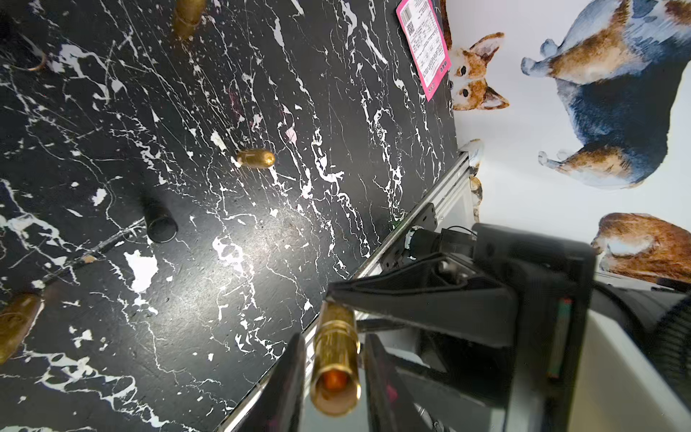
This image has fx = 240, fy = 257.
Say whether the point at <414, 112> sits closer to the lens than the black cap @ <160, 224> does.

No

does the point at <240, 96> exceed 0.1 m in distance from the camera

Yes

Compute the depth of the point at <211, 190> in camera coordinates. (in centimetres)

26.8 cm

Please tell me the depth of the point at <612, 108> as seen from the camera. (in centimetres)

42.7 cm

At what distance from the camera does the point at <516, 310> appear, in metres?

0.092 m

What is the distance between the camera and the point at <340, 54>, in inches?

13.7 in

